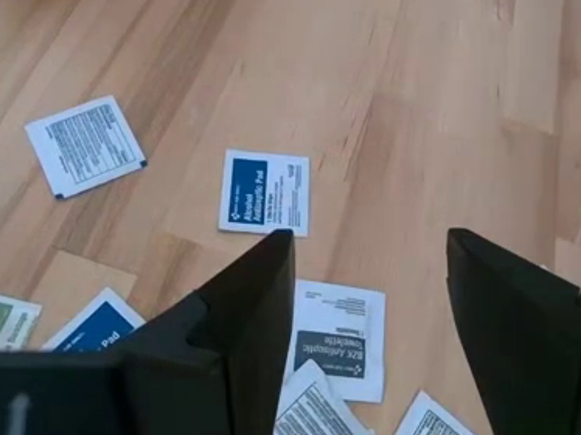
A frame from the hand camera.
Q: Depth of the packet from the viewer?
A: 11 inches
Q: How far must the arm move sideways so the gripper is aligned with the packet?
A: Left by 2 inches
